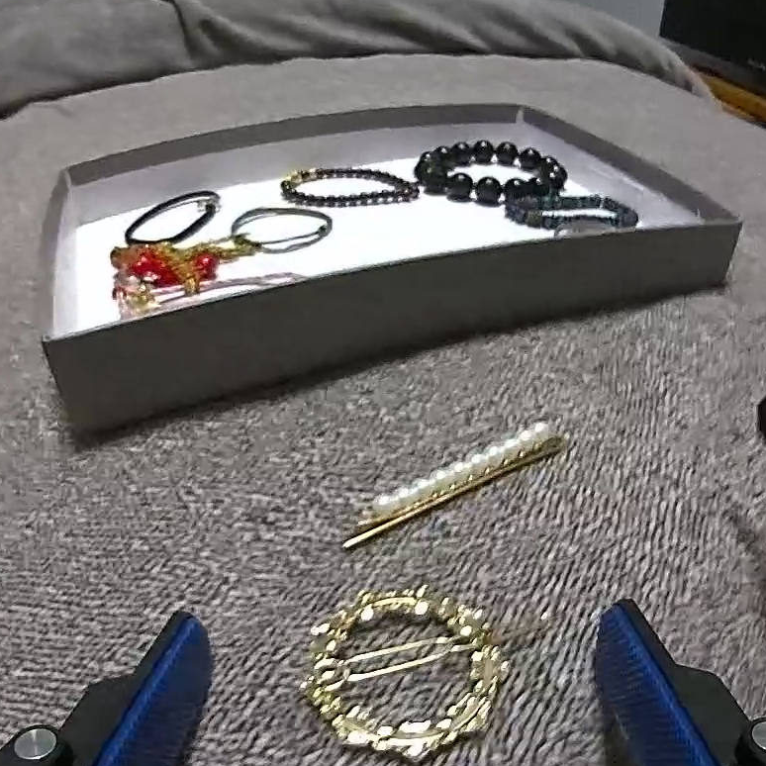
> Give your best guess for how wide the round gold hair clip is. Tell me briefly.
Just about 40mm.
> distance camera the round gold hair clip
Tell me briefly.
Looks like 127mm.
